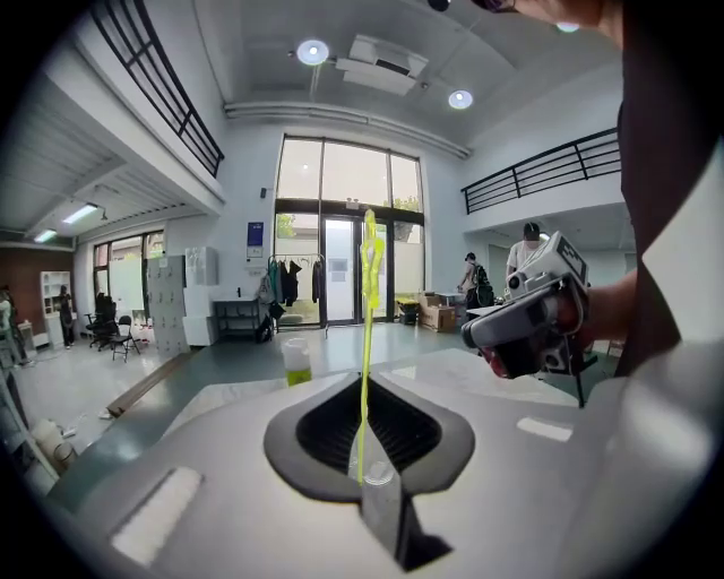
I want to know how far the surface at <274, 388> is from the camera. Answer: 1.6 ft.
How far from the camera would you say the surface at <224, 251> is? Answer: 8.6 ft.
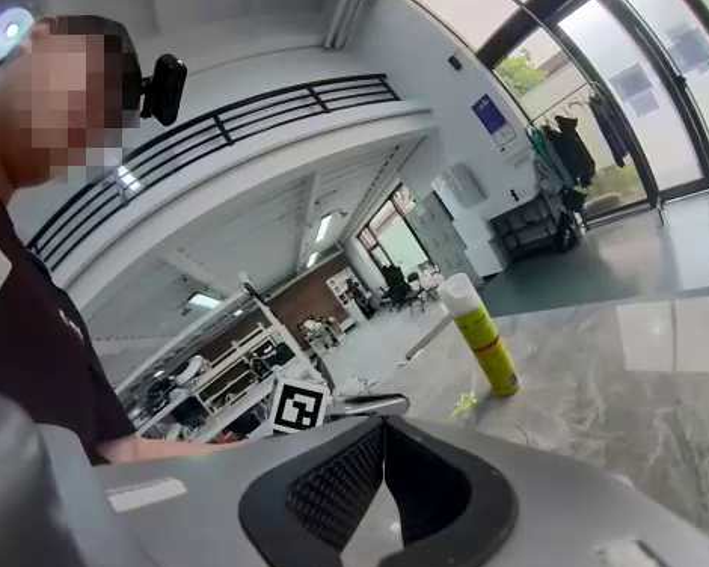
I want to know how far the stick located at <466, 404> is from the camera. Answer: 1.2 ft.
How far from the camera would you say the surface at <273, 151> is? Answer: 7.2 ft.
